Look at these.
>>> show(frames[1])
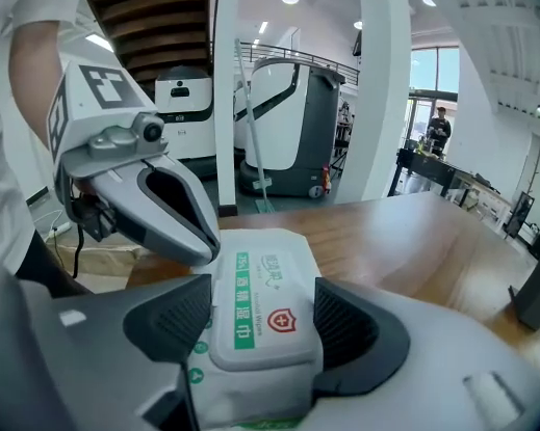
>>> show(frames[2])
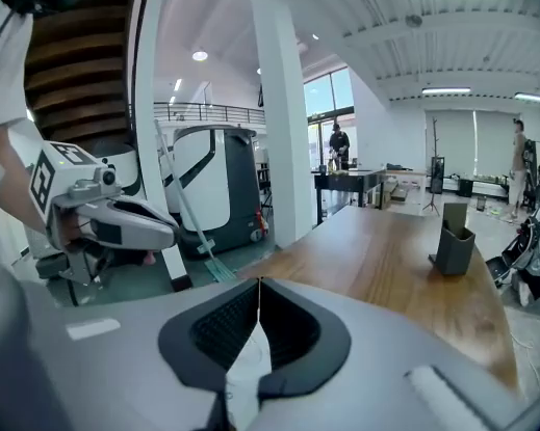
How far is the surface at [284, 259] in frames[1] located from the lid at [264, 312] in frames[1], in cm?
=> 5.4
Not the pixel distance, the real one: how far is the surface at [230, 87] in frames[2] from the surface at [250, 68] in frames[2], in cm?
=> 123.9
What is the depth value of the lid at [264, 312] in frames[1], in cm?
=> 9.8
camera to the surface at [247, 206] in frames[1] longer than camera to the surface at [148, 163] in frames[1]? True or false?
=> true
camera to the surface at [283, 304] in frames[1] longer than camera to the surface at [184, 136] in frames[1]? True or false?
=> false
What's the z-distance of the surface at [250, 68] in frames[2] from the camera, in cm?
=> 499.8
